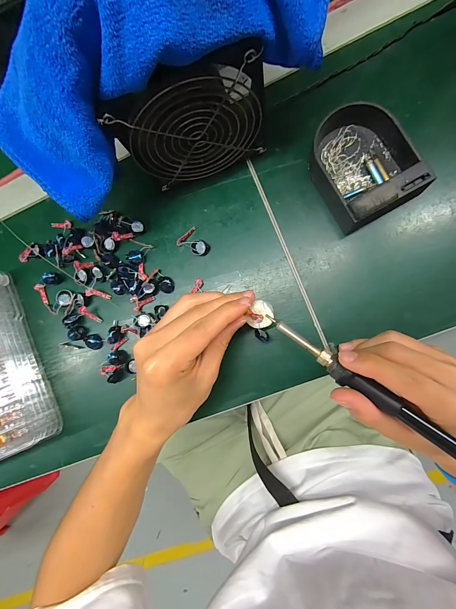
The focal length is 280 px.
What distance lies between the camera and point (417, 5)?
27.2 cm

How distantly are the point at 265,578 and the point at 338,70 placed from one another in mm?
529

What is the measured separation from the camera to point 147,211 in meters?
0.310

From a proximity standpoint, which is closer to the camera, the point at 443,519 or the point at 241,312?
the point at 241,312

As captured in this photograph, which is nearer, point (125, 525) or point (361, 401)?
point (361, 401)

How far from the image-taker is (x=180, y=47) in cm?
15.5

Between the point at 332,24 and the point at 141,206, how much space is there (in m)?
0.272

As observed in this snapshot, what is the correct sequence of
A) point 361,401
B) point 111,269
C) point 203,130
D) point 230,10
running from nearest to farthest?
point 230,10 → point 361,401 → point 203,130 → point 111,269

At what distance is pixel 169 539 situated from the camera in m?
1.026

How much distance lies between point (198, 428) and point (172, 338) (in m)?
0.348

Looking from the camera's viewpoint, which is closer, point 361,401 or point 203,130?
point 361,401

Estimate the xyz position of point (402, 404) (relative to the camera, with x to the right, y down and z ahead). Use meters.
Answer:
(0.126, 0.072, 0.201)

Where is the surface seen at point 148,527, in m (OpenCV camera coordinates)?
(-0.287, 0.799, 1.001)

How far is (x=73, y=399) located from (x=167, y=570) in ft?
3.461

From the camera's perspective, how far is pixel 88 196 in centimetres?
22.3

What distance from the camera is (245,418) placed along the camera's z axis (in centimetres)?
49.9

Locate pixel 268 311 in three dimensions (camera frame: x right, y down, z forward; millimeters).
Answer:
(37, 6, 254)

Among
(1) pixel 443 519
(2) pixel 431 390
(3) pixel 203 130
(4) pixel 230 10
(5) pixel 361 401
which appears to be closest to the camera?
(4) pixel 230 10

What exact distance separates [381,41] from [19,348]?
489 millimetres

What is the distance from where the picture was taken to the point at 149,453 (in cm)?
24.3

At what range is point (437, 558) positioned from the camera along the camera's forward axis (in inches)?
12.88

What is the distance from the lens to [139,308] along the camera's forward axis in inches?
11.89

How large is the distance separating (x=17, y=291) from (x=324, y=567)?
45.2 cm
